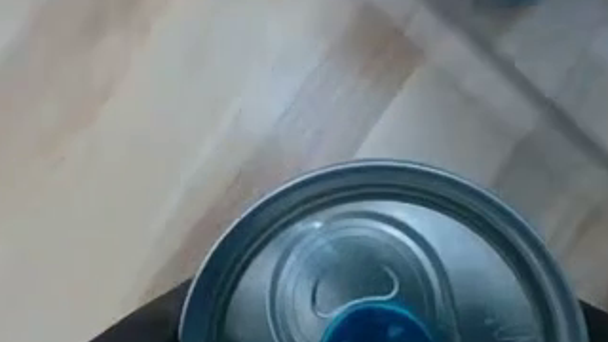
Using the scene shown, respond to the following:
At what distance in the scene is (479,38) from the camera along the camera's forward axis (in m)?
0.22

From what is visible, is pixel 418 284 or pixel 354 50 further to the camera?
pixel 354 50

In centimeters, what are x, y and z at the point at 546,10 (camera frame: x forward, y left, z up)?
(21.5, -8.4, 5.6)

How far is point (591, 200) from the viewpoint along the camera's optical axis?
212 millimetres

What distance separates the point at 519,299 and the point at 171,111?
17.0 cm

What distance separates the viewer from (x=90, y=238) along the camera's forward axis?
0.23m

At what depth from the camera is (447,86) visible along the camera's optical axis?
218mm

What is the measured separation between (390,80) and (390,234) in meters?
0.14

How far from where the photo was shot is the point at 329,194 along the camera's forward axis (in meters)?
0.09

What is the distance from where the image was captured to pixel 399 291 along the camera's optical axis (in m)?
0.08

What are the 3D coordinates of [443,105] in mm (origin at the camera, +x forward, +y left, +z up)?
(218, -49, 23)

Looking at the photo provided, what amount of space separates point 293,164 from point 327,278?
0.463 ft

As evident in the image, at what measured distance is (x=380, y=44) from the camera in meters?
0.22

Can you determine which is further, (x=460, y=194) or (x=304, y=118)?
(x=304, y=118)

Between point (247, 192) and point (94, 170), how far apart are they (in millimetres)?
59

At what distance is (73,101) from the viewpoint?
0.23m

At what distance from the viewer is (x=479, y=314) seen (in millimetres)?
81

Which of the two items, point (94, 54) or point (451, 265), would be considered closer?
point (451, 265)

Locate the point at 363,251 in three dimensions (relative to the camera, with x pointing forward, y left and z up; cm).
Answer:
(8.3, -0.8, -1.1)

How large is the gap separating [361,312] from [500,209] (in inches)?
0.92

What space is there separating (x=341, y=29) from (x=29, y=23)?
0.384 feet
